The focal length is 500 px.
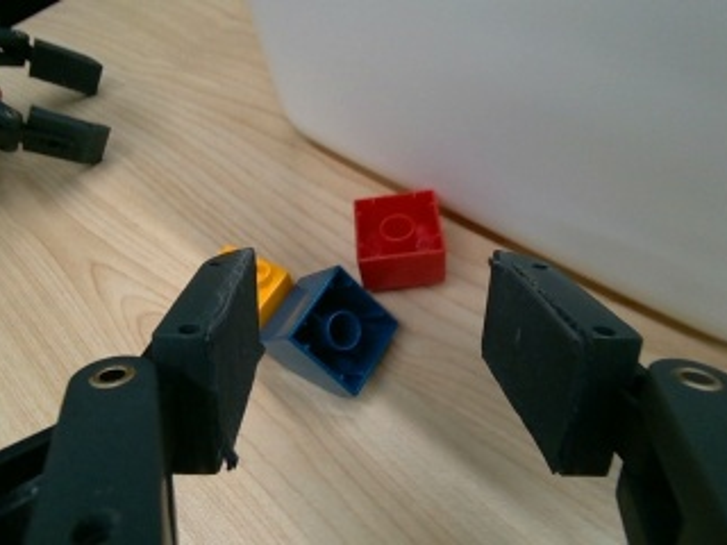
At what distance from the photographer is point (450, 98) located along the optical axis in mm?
157

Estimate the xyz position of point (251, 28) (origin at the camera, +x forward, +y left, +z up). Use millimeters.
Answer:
(344, 80, 173)

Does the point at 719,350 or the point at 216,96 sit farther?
the point at 216,96

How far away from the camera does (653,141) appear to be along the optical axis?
0.404 feet

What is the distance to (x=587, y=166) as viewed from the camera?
0.141 m

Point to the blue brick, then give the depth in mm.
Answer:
(332, 330), 170 mm

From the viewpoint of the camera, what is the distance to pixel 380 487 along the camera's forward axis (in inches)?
5.97

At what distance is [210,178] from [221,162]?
1.2 cm

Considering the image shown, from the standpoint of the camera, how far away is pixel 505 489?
0.147m

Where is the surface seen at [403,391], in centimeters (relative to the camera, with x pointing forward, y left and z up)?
(16.9, -1.3, -4.0)

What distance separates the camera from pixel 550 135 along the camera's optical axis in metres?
0.141

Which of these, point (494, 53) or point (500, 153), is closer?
point (494, 53)

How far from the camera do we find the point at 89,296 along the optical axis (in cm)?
21.4

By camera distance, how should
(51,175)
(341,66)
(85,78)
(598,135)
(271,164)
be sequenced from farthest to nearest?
(85,78) → (51,175) → (271,164) → (341,66) → (598,135)

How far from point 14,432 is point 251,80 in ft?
0.748

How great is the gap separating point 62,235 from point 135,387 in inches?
8.59

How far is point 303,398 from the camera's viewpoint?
0.172 meters

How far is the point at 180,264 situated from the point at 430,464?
0.449ft
